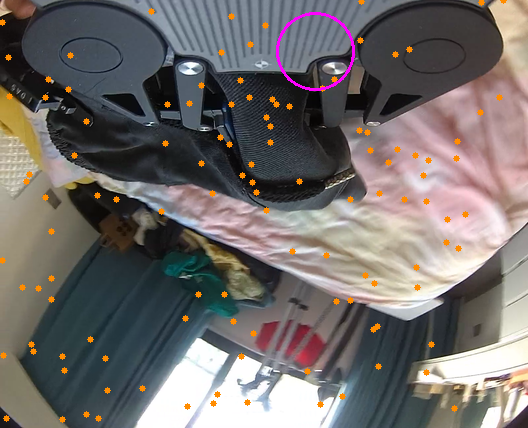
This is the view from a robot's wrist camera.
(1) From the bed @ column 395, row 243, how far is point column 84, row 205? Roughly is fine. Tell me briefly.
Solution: Roughly 2.13 metres.
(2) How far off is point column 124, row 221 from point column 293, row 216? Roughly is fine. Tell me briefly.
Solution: The distance is about 1.74 metres.
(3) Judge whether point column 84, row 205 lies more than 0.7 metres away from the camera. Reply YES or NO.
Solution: YES.
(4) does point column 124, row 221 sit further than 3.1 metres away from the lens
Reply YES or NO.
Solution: NO.
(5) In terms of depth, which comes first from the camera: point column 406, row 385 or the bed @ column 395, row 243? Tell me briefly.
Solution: It looks like the bed @ column 395, row 243 is nearer.
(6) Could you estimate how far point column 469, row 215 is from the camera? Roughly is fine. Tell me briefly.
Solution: Maybe 0.28 metres.
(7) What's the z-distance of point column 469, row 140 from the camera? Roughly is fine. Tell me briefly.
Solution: Roughly 0.20 metres from the viewpoint.
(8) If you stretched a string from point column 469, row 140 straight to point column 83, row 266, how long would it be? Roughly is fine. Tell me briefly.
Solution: Roughly 2.65 metres in a straight line.
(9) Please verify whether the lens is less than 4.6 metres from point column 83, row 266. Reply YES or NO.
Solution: YES.
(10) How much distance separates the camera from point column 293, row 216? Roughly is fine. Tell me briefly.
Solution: Approximately 0.53 metres.
